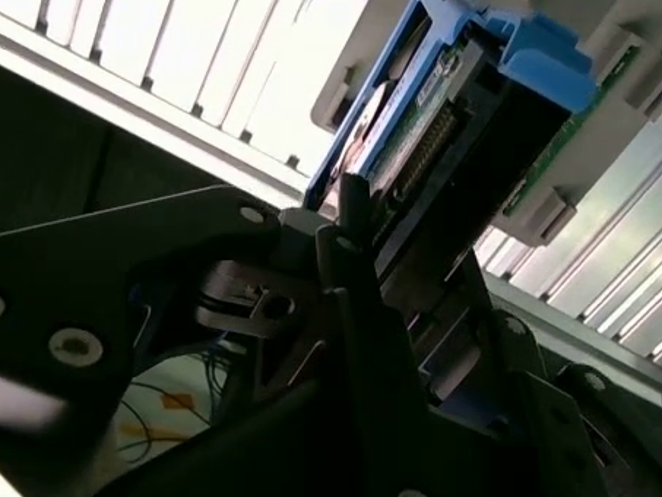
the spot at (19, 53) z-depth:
0.430 metres
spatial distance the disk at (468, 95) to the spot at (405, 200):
0.026 metres
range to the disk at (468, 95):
0.123 metres
